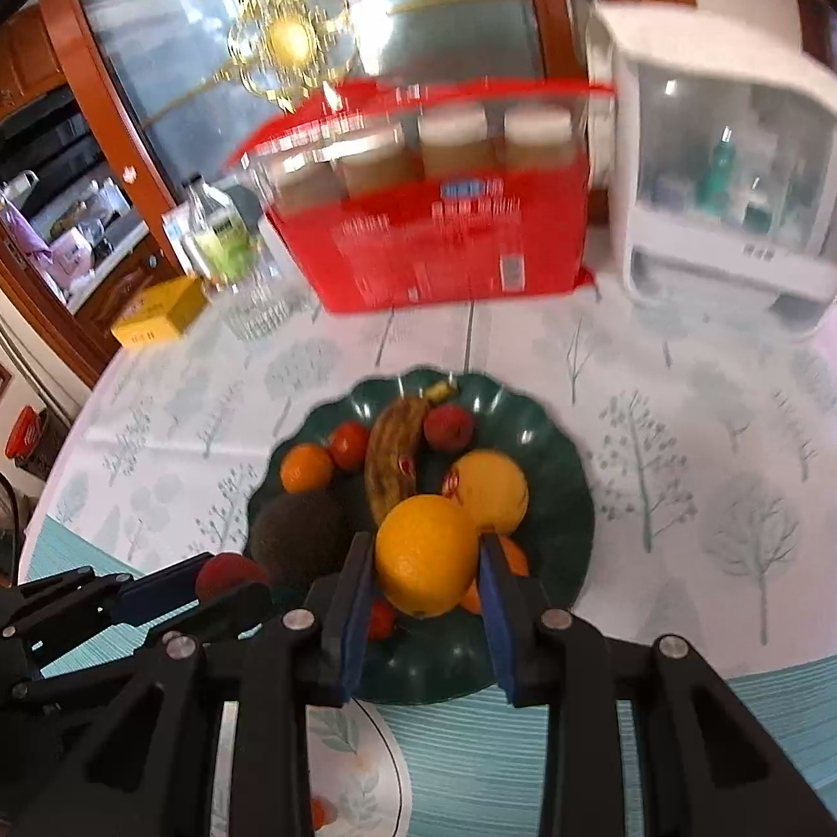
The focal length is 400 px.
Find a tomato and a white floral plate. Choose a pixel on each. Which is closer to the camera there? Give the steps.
Tomato: pixel (350, 440), depth: about 28.4 cm
White floral plate: pixel (357, 765), depth: about 18.7 cm
Comparison: 18.7 < 28.4
Closer: white floral plate
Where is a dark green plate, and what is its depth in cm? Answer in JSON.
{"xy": [432, 660], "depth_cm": 21.1}
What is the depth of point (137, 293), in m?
1.177
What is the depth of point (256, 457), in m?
0.338
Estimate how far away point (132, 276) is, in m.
1.140
